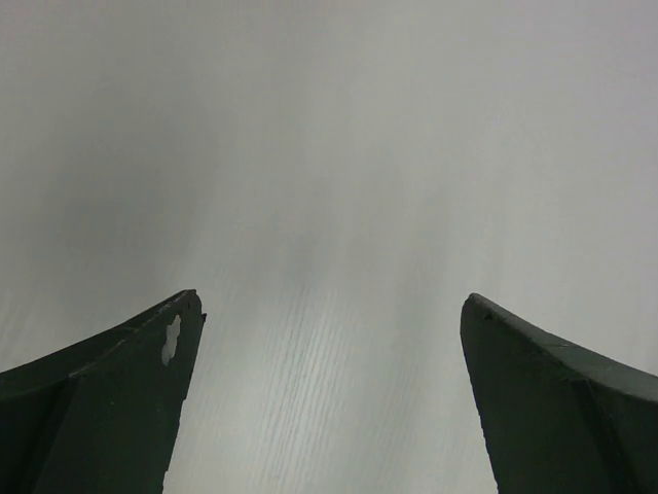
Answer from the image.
**Please tell me the depth of pixel (175, 381) as seen from the camera. Answer in mm.**
125 mm

**Guess how far pixel (20, 233) is from the lens. Answer in mm.**
220 mm

**I'd like the distance from the camera to pixel (626, 119). Answer in mm.**
427 mm

**Tell me whether pixel (271, 326) is closer to the camera than pixel (446, 294). Yes or no?**
yes

**Distance of pixel (253, 94) from the lens? Answer in mm.**
272 mm

**Pixel (194, 104) is how far from the camera? Answer in mm.**
257 mm

**How far is pixel (194, 104) from pixel (271, 326)? Answer in mm.**
139 mm

